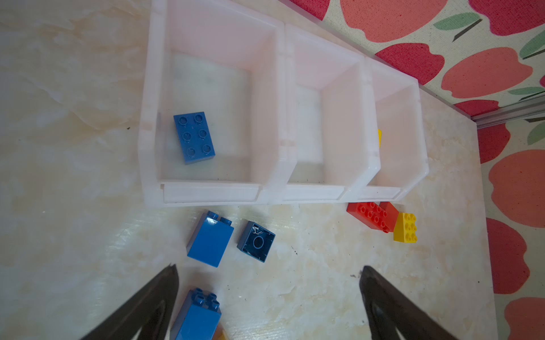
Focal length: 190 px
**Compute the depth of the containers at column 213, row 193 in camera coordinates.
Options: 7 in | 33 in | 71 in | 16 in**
7 in

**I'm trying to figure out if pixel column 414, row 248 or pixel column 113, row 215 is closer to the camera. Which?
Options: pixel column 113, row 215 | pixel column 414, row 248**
pixel column 113, row 215

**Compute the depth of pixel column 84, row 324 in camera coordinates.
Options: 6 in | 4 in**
6 in

